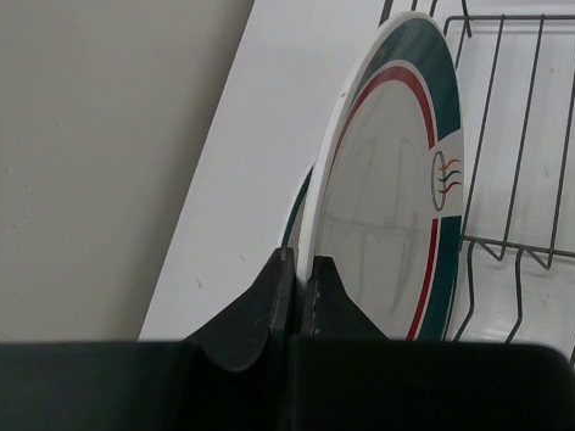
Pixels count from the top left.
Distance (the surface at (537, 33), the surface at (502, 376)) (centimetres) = 44
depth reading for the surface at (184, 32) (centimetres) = 48
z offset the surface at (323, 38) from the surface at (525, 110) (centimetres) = 11
